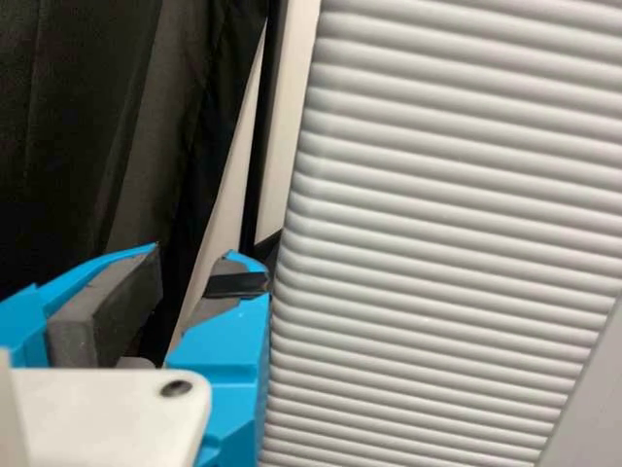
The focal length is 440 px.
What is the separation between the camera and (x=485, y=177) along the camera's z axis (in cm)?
14.7

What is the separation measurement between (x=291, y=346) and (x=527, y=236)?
0.096m

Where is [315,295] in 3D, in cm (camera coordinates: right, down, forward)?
(0.3, 2.4, 16.5)

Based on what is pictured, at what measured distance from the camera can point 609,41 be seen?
13.1 centimetres

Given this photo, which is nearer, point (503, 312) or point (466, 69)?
point (466, 69)

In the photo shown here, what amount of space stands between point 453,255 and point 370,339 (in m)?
0.045

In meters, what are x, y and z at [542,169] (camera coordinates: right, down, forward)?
(0.078, -0.020, 0.145)

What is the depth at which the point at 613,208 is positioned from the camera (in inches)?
5.86

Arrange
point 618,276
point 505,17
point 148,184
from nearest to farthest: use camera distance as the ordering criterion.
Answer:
point 505,17 → point 618,276 → point 148,184

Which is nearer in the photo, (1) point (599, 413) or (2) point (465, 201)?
(2) point (465, 201)

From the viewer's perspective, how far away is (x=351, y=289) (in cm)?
16.3

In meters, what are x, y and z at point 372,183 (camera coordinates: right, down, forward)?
(0.022, -0.016, 0.149)

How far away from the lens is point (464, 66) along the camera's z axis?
13.5 centimetres

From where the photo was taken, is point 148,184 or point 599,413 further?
point 148,184

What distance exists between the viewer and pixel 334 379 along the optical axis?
177 mm

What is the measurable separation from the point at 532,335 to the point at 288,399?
0.099 meters

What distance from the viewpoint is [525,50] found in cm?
13.3

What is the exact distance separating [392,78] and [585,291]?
104 millimetres

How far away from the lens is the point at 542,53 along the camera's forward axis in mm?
133

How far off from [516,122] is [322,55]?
0.215 ft

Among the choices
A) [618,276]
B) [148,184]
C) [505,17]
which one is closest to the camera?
[505,17]

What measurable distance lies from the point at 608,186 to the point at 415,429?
0.119m

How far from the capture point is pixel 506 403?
0.582ft
